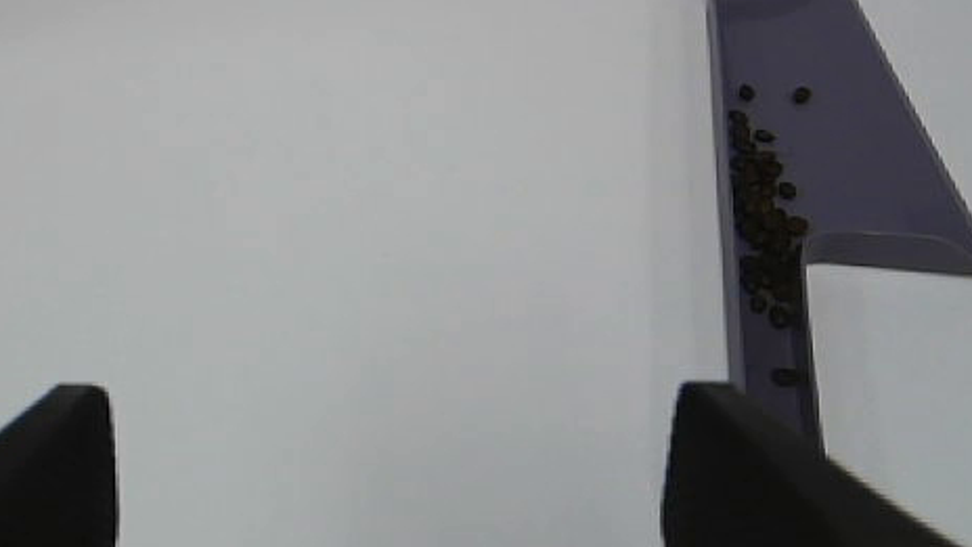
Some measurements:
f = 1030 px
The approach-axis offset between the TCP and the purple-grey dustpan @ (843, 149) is 37 cm.
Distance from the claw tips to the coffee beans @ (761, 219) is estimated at 39 cm.
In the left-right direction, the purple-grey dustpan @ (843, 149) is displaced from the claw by 22 cm right.
